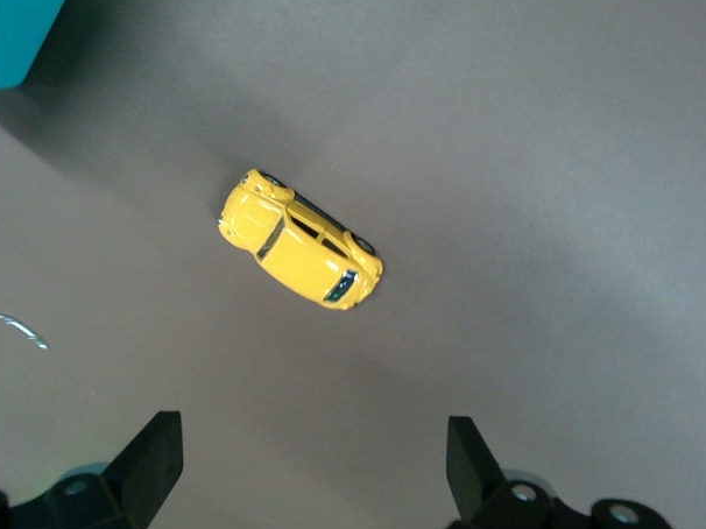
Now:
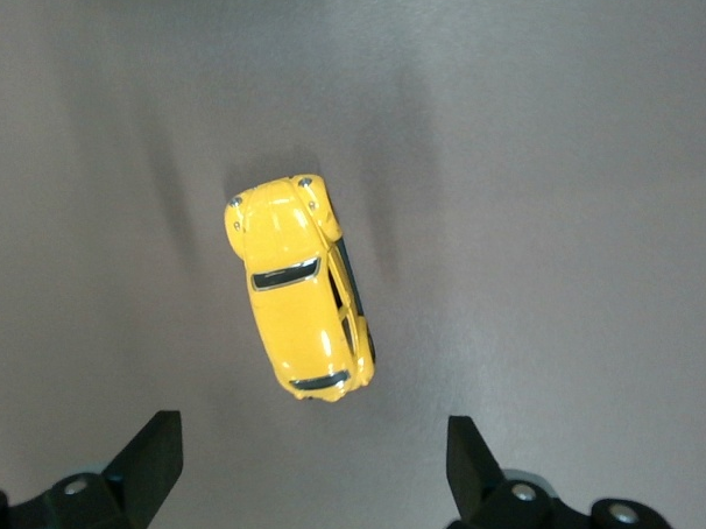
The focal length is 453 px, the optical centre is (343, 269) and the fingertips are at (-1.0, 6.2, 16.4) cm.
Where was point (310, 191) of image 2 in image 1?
[251, 182]
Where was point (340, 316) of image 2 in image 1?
[319, 241]
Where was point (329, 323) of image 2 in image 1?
[314, 250]
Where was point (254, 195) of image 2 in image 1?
[226, 208]
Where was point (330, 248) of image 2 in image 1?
[287, 205]
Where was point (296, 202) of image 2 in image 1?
[251, 194]
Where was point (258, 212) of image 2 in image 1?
[236, 216]
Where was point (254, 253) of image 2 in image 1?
[248, 240]
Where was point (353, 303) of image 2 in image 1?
[330, 226]
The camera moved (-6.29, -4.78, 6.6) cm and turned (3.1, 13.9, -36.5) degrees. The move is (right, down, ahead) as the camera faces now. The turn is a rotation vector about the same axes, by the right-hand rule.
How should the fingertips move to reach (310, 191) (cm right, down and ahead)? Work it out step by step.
Match in image 1: (251, 182)
Lens distortion: small
Corrected for the turn = (251, 182) rotated by (-3.1, -13.9, 36.5) degrees = (207, 127)
Shift in x = 207 − 310 = -103 px
Pixels from centre = 207 − 343 = -136 px
Depth = (focal length × move right − pixels from centre × move ahead) ÷ shift = (453 × (-6.29) − (-136) × 6.6) ÷ (-103) = (-2849.37 − (-897.6)) ÷ (-103) = -1951.77 ÷ (-103) = 18.9 cm
Right of the camera = (x − centre x) × depth ÷ focal length = (310 − 343) × 18.9 ÷ 453 = -1.4 cm
Down from the camera = (y − centre y) × depth ÷ focal length = (191 − 269) × 18.9 ÷ 453 = -3.3 cm
From the fingertips = (right, down, depth) − fingertips = (-1.4, -3.3, 18.9) − (-1.0, 6.2, 16.4) = (-0.4, -9.5, 2.5) cm
Between the fingers? no
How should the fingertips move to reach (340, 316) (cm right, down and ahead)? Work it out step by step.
Match in image 1: (319, 241)
Lens distortion: small
Corrected for the turn = (319, 241) rotated by (-3.1, -13.9, 36.5) degrees = (228, 220)
Shift in x = 228 − 340 = -112 px
Pixels from centre = 228 − 343 = -115 px
Depth = (focal length × move right − pixels from centre × move ahead) ÷ shift = (453 × (-6.29) − (-115) × 6.6) ÷ (-112) = (-2849.37 − (-759)) ÷ (-112) = -2090.37 ÷ (-112) = 18.7 cm
Right of the camera = (x − centre x) × depth ÷ focal length = (340 − 343) × 18.7 ÷ 453 = -0.1 cm
Down from the camera = (y − centre y) × depth ÷ focal length = (316 − 269) × 18.7 ÷ 453 = 1.9 cm
From the fingertips = (right, down, depth) − fingertips = (-0.1, 1.9, 18.7) − (-1.0, 6.2, 16.4) = (0.9, -4.3, 2.3) cm
Between the fingers? no
